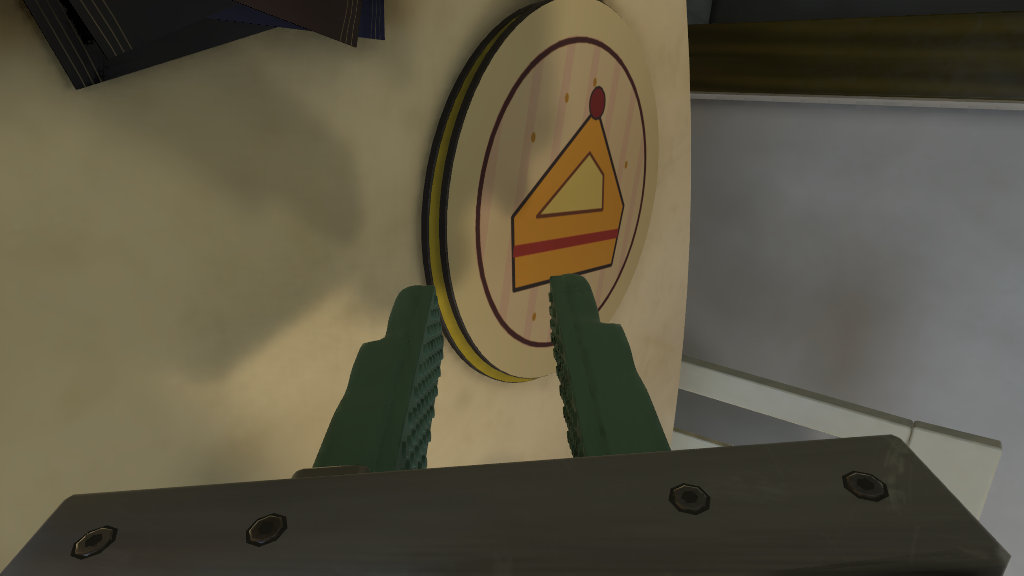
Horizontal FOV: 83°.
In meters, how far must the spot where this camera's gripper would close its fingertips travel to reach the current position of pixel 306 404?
0.063

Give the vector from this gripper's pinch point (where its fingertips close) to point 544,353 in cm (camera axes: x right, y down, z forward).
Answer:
(1.9, 2.2, 9.0)

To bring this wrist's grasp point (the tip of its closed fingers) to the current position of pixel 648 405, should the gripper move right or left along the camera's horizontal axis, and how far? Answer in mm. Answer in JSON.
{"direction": "right", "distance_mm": 30}

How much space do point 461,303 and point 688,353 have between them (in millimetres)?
1621

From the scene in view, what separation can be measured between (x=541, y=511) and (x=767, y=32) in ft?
4.518

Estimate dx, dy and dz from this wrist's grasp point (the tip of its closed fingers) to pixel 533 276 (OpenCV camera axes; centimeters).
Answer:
(1.3, -1.1, 7.0)

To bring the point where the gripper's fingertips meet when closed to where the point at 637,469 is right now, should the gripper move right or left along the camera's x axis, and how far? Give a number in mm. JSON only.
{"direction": "right", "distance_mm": 21}

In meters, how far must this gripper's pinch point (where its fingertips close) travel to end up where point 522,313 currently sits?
0.070

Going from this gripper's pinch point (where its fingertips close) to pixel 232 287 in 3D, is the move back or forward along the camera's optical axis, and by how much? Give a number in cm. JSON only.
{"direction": "back", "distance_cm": 2.0}

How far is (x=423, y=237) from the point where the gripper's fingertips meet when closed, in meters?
0.042

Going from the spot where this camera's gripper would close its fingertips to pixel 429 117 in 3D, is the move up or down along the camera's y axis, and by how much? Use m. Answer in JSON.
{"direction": "up", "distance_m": 0.060}

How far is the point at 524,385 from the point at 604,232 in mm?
81

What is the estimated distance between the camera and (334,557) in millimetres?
65

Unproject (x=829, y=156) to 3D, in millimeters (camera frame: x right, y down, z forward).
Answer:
(782, -324, 1421)

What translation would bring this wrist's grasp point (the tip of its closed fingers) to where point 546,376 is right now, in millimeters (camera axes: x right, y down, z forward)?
(21, 36, 113)

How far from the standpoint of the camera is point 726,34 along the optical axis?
125.8 centimetres

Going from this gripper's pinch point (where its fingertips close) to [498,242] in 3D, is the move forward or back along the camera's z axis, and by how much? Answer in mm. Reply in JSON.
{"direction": "forward", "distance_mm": 47}

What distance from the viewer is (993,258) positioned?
49.44 inches

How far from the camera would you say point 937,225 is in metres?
1.308

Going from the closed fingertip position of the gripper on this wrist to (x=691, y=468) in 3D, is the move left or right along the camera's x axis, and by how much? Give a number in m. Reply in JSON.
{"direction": "right", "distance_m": 0.027}
